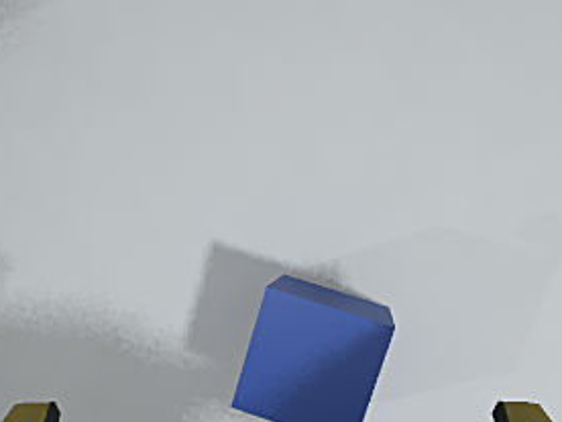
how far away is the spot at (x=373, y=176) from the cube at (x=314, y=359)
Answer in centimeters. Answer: ~5.7 cm
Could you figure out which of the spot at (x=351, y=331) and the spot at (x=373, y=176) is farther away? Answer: the spot at (x=373, y=176)
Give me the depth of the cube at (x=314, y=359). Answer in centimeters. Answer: ~13.5 cm
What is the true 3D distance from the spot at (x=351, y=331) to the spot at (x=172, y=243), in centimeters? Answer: ~6.6 cm
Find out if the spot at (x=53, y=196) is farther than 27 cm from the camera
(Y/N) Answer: N
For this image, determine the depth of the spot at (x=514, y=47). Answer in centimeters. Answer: ~16.1 cm
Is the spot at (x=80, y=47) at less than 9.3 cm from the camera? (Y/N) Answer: N
